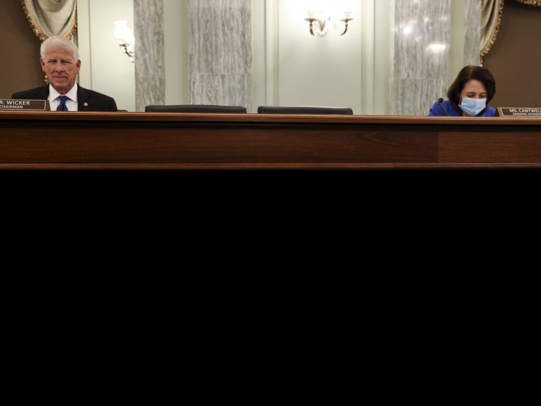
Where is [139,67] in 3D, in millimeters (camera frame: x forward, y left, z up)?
(4085, 1163, 1207)

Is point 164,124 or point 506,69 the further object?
point 506,69

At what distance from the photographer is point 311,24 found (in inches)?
170

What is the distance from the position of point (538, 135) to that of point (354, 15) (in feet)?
12.2

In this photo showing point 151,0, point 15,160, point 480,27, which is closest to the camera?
point 15,160

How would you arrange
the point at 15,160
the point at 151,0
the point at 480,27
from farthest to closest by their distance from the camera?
1. the point at 480,27
2. the point at 151,0
3. the point at 15,160

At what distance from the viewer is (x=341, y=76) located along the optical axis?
455cm

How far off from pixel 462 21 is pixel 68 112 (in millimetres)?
4511

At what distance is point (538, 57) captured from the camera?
533 centimetres

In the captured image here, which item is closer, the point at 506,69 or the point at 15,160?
the point at 15,160

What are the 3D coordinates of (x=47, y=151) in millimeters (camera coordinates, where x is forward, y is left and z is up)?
(1060, 515, 120)

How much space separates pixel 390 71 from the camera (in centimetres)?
445

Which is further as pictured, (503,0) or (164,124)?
(503,0)

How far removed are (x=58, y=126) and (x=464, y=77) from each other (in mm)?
2340

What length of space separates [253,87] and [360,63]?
3.63 ft

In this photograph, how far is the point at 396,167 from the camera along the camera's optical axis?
45.9 inches

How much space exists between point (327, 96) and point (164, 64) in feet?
5.20

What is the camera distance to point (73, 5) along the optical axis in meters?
4.59

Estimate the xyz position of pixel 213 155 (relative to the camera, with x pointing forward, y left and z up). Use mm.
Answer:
(1115, 139, 115)

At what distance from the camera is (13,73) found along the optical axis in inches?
183

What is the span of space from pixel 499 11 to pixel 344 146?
4.90 meters

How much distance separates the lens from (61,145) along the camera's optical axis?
1.06 m

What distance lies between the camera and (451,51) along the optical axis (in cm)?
456
